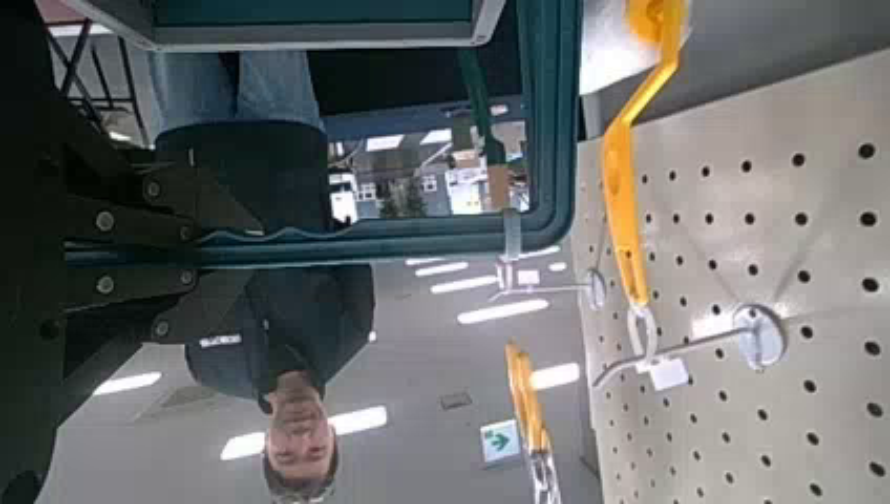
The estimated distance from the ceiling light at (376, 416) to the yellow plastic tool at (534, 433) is 3.295 meters.
